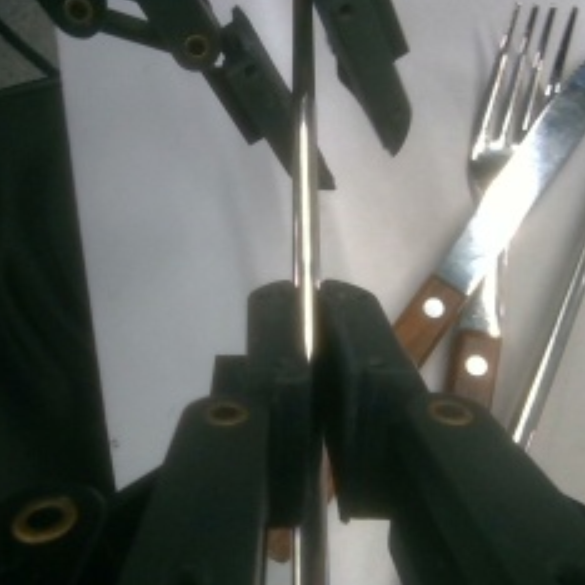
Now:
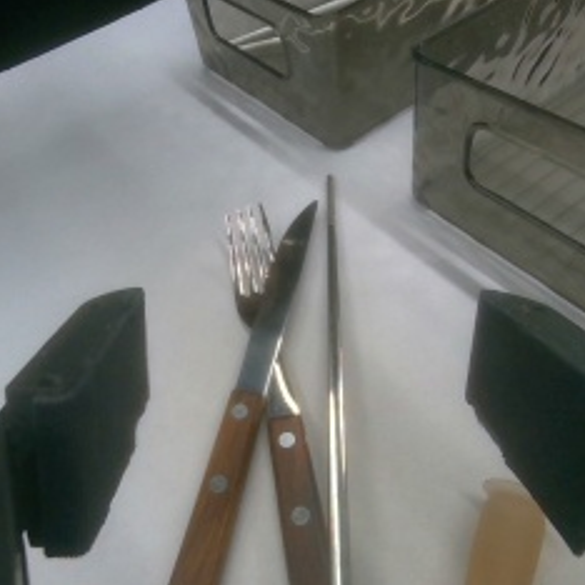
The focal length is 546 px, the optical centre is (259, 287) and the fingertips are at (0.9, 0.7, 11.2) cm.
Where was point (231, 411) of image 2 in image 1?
[422, 302]
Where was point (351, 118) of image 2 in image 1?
out of view
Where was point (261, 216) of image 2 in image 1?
[566, 24]
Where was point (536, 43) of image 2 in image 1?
out of view
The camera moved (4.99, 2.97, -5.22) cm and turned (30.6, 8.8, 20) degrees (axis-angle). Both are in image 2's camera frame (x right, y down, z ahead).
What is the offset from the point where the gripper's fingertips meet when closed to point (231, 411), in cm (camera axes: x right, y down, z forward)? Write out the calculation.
Match in image 1: (422, 302)
Lens distortion: small
Corrected for the turn = (422, 302) rotated by (-30.6, -8.8, -20) degrees = (400, 563)
Parallax in x = 400 − 231 = 169 px
Pixels from centre = 400 − 259 = 141 px
Depth = (focal length × move right − pixels from centre × move ahead) / parallax = (546 × 4.99 − 141 × (-5.22)) / 169 = (2724.54 − (-736.02)) / 169 = 3460.56 / 169 = 20.5 cm
Right of the camera = (x − centre x) × depth / focal length = (231 − 259) × 20.5 / 546 = -1.1 cm
Down from the camera = (y − centre y) × depth / focal length = (411 − 287) × 20.5 / 546 = 4.7 cm
From the fingertips = (right, down, depth) − fingertips = (-1.1, 4.7, 20.5) − (0.9, 0.7, 11.2) = (-2.0, 4.0, 9.3) cm
Between the fingers? no
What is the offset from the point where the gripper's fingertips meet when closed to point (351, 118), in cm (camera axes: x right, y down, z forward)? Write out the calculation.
Match in image 1: out of view, so can't triangulate
Depth ≈ 29.0 cm
Right of the camera = (x − centre x) × depth / focal length = (351 − 259) × 29.0 / 546 = 4.9 cm
Down from the camera = (y − centre y) × depth / focal length = (118 − 287) × 29.0 / 546 = -9.0 cm
From the fingertips = (right, down, depth) − fingertips = (4.9, -9.0, 29.0) − (0.9, 0.7, 11.2) = (4.0, -9.7, 17.8) cm
Between the fingers? no
